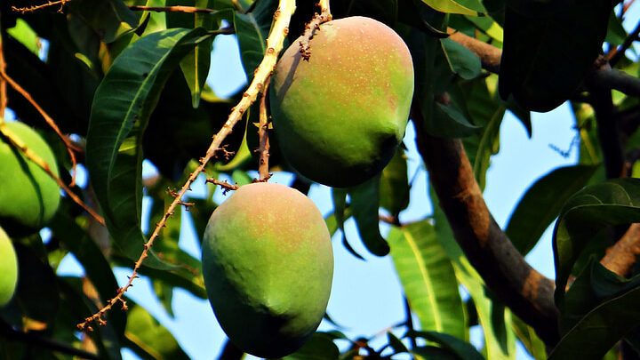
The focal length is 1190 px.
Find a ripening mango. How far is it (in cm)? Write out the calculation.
Pixel: (342, 101)
Edges: (316, 180), (371, 20)
Size in the image = √((371 − 316)² + (180 − 20)²) = 169 px
Actual size ≈ 10.0 cm
Depth = focal length × actual size ÷ size in the image = 1190 × 10.0 ÷ 169 = 70.4 cm
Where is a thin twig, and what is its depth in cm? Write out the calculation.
Pixel: (263, 137)
Edges: (263, 181), (267, 78)
Size in the image = √((267 − 263)² + (181 − 78)²) = 103 px
Actual size ≈ 6.3 cm
Depth = focal length × actual size ÷ size in the image = 1190 × 6.3 ÷ 103 = 72.8 cm
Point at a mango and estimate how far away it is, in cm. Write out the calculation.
Pixel: (268, 268)
Edges: (264, 182), (273, 356)
Size in the image = √((273 − 264)² + (356 − 182)²) = 174 px
Actual size ≈ 10.1 cm
Depth = focal length × actual size ÷ size in the image = 1190 × 10.1 ÷ 174 = 69.1 cm
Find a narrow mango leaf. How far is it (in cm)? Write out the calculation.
Pixel: (127, 132)
Edges: (115, 242), (148, 36)
Size in the image = √((148 − 115)² + (242 − 36)²) = 209 px
Actual size ≈ 15.1 cm
Depth = focal length × actual size ÷ size in the image = 1190 × 15.1 ÷ 209 = 86.0 cm
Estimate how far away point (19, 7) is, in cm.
101.8
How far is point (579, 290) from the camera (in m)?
0.90
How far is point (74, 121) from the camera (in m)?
1.13
